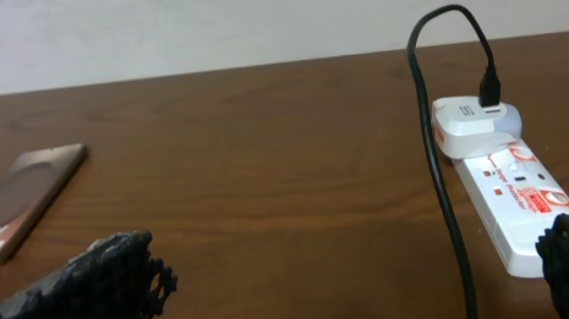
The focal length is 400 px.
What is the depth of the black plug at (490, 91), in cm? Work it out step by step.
Physical size ≈ 3.3 cm
Opposite edges: (490, 67), (490, 105)
Size in the image = 105 - 67 = 38 px
Depth = focal length * physical size / size in the image = 400 * 3.3 / 38 = 34.7 cm
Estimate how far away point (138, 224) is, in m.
0.347
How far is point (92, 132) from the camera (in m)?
0.494
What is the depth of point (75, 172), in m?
0.424
